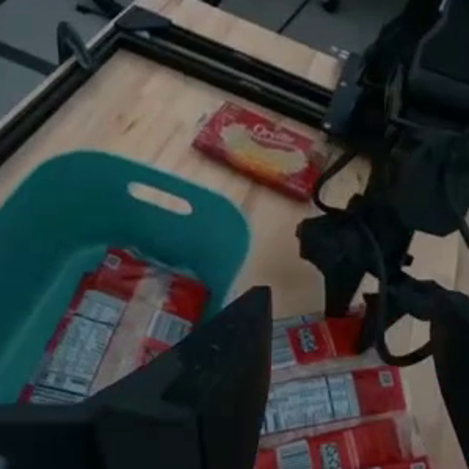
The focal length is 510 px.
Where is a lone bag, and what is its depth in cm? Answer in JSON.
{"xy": [262, 148], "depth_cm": 65.2}
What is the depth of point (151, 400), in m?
0.061
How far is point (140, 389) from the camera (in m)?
0.063
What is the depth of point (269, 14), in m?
2.559
